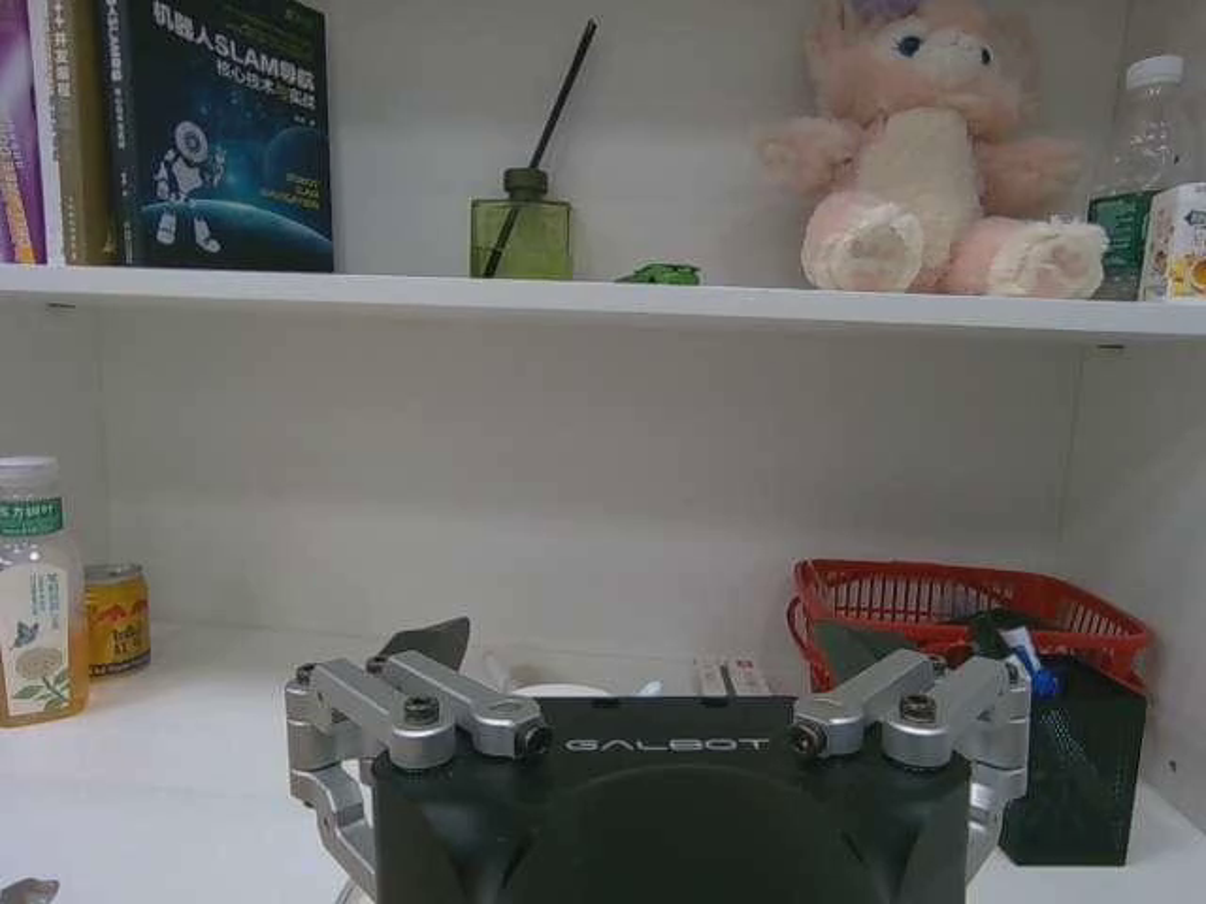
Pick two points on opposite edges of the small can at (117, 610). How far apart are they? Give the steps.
Actual size ≈ 9.3 cm
Opposite edges: (115, 566), (121, 671)
Size in pixels = √((121 − 115)² + (671 − 566)²) = 105 px
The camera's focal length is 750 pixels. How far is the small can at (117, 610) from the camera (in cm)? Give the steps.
Distance from the camera = focal length × actual size ÷ size in pixels = 750 × 9.3 ÷ 105 = 66.4 cm
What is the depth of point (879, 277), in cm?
48.8
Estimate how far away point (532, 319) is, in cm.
57.6
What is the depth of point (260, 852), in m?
0.419
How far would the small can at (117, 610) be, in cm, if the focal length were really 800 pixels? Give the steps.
Distance from the camera = focal length × actual size ÷ size in pixels = 800 × 9.3 ÷ 105 = 70.9 cm
